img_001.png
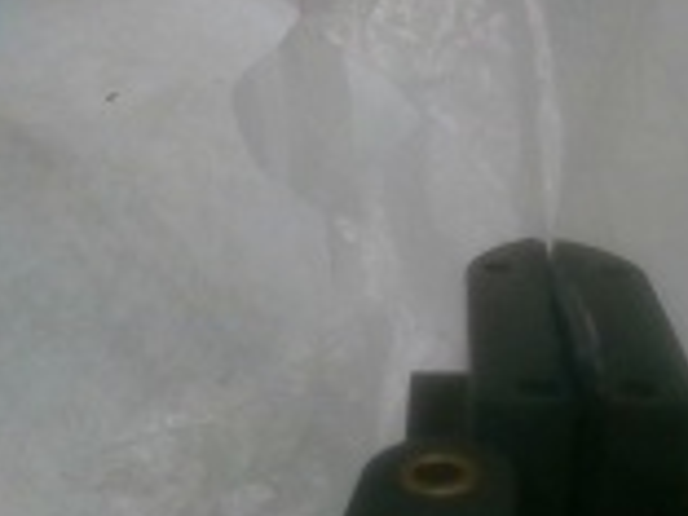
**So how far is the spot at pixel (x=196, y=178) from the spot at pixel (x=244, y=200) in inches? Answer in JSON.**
{"value_in": 0.5}

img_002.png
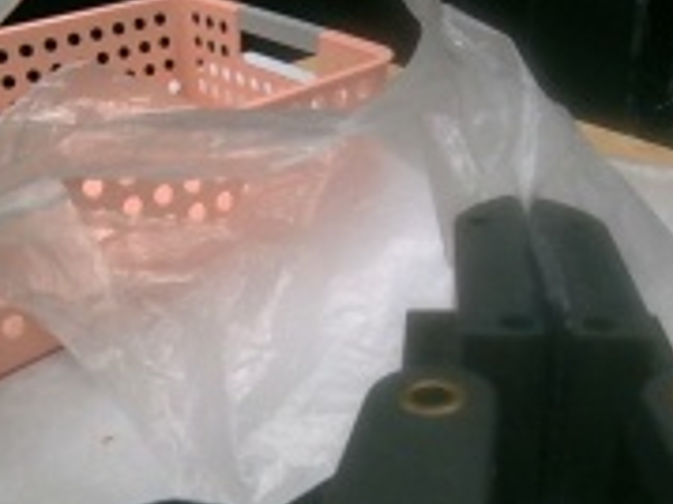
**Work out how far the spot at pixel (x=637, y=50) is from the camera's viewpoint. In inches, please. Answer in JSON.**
{"value_in": 67.5}

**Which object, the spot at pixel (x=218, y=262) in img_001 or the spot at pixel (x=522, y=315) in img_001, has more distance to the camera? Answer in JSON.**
{"value": "spot at pixel (x=218, y=262) in img_001"}

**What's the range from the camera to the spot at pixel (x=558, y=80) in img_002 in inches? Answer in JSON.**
{"value_in": 65.3}

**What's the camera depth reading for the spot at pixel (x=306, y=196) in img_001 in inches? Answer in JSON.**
{"value_in": 7.3}

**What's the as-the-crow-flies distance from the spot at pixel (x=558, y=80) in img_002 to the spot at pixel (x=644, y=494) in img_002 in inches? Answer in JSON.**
{"value_in": 66.5}

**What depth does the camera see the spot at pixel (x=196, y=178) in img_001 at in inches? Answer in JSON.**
{"value_in": 7.7}

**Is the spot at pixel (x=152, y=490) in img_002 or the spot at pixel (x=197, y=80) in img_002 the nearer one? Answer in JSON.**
{"value": "spot at pixel (x=152, y=490) in img_002"}

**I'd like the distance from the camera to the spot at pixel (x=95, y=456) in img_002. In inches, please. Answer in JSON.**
{"value_in": 12.2}

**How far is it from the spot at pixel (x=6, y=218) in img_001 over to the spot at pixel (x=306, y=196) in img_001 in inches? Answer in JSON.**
{"value_in": 2.3}

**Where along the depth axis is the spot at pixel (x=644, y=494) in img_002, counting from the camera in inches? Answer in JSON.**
{"value_in": 2.8}

